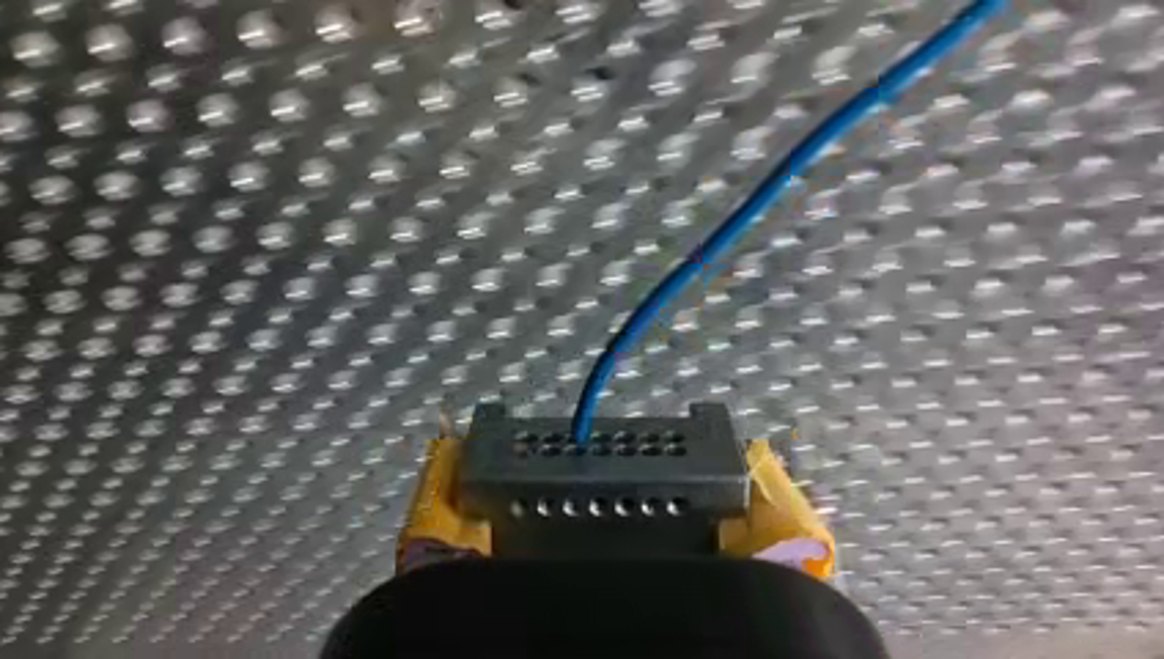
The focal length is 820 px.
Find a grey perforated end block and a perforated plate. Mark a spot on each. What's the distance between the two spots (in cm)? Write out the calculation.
Grey perforated end block: at (660, 470), depth ≈ 11.7 cm
Perforated plate: at (352, 201), depth ≈ 23.9 cm
Offset across the image ≈ 9.8 cm
Depth offset = 23.9 - 11.7 = 12.2 cm
Distance = √(offset across the image² + depth offset²) = √(9.8² + 12.2²) = 15.6 cm
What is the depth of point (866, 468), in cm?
30.8
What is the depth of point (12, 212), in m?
0.246
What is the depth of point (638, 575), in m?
0.083
